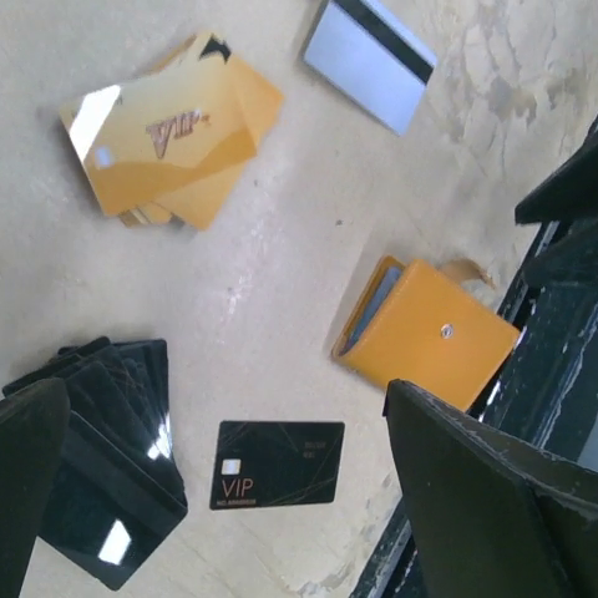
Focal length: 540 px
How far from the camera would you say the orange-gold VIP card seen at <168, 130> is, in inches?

About 10.2 inches from the camera.

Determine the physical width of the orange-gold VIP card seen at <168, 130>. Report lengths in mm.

Close to 70 millimeters.

